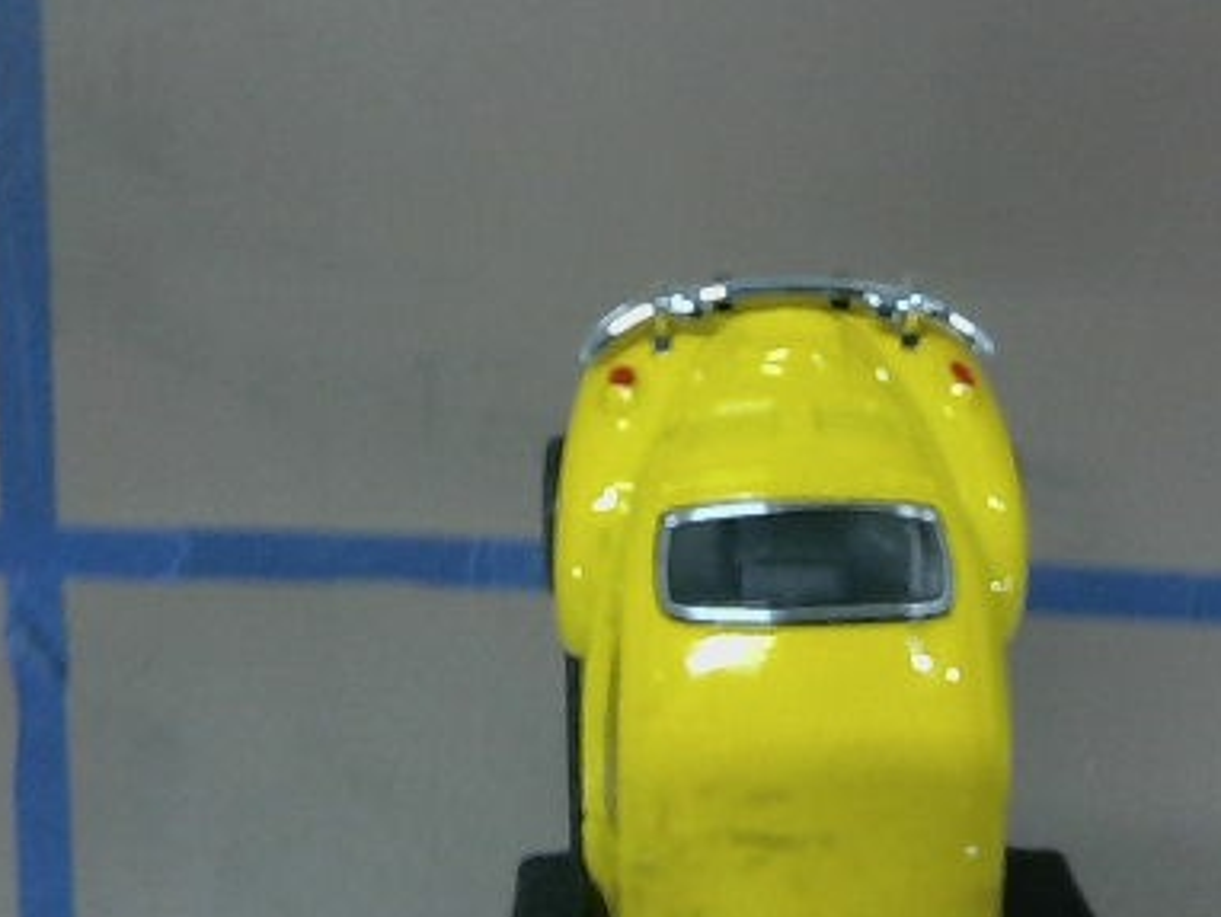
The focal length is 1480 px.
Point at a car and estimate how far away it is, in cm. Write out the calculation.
Location: (784, 484)
Opposite edges: (573, 725), (1008, 725)
Size in the image = 1008 - 573 = 435 px
Actual size ~ 4.3 cm
Depth = focal length * actual size / size in the image = 1480 * 4.3 / 435 = 14.6 cm
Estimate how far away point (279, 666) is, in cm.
27.0
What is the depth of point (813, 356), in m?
0.15
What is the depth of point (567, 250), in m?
0.26
